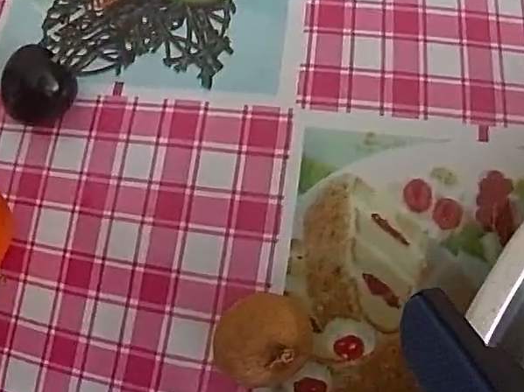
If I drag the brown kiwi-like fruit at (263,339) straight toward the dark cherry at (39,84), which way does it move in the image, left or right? Left.
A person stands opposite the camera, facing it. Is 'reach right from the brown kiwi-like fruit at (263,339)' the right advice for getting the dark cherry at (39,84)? Yes.
